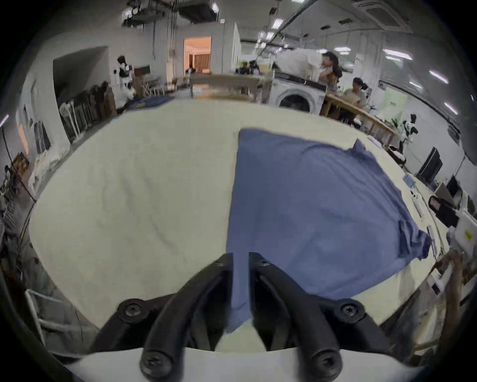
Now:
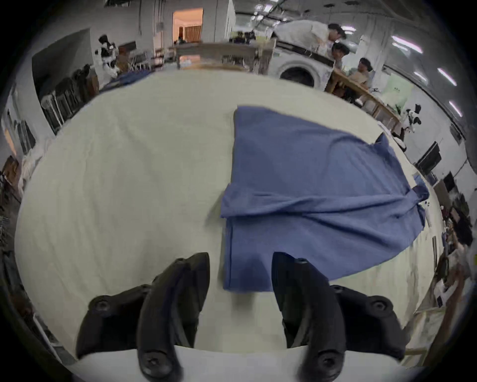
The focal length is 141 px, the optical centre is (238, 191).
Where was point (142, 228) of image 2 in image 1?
[184, 183]
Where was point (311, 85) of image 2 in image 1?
[308, 110]
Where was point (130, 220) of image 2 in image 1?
[175, 180]
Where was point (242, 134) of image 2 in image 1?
[244, 143]
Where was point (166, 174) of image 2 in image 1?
[199, 160]
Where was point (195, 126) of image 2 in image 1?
[215, 138]
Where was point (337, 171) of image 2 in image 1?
[309, 163]
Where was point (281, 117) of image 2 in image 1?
[271, 133]
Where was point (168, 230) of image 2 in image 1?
[201, 184]
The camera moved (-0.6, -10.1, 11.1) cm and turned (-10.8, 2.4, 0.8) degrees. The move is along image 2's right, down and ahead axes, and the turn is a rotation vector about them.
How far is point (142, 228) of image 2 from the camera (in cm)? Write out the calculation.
Same point in image 1: (184, 183)
Lens distortion: too large to triangulate
Depth ≈ 12.9 cm
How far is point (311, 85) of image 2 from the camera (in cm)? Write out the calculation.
Same point in image 1: (308, 110)
Lens distortion: too large to triangulate
Depth ≈ 96.2 cm
